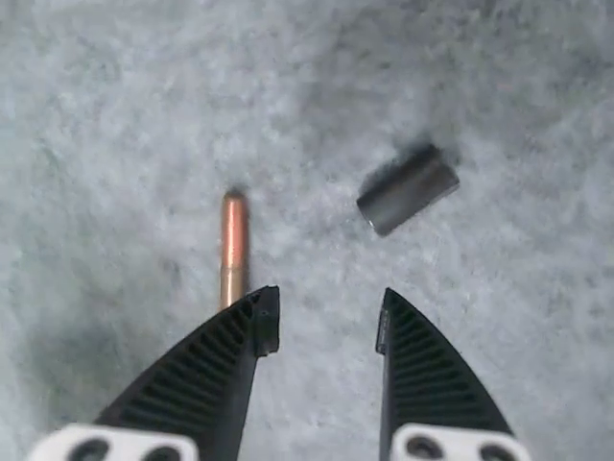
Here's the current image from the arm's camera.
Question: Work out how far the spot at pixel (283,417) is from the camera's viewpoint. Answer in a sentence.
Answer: The range from the camera to the spot at pixel (283,417) is 211 millimetres.

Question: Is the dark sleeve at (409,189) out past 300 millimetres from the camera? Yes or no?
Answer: No

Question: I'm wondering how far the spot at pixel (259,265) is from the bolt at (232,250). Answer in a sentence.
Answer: Between the bolt at (232,250) and the spot at pixel (259,265), the distance is 16 millimetres.

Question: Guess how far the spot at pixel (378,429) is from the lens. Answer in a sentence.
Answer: Measured from the camera, the spot at pixel (378,429) is 210 millimetres away.

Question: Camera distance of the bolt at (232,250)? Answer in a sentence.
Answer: From the look of it, the bolt at (232,250) is 170 millimetres from the camera.

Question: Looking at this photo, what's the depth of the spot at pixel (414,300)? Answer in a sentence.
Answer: From the lens, the spot at pixel (414,300) is about 184 millimetres away.

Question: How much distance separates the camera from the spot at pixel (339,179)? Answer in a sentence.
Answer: In camera coordinates, the spot at pixel (339,179) has a depth of 167 millimetres.

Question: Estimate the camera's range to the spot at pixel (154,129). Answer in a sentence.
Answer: The scene depth at the spot at pixel (154,129) is 163 millimetres.

